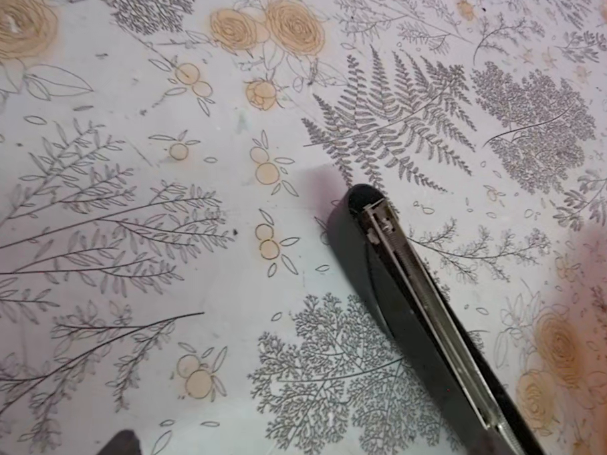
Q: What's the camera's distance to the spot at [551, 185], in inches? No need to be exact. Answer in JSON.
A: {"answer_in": 13}
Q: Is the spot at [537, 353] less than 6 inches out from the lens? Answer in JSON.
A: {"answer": false}
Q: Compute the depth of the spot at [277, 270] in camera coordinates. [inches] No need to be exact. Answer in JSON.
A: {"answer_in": 8}
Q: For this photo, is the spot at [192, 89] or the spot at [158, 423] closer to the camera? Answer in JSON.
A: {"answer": "spot at [158, 423]"}
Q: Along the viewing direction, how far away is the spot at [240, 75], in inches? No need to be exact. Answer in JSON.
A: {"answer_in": 9}
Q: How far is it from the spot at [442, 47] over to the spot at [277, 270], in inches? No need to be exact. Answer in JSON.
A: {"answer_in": 9}
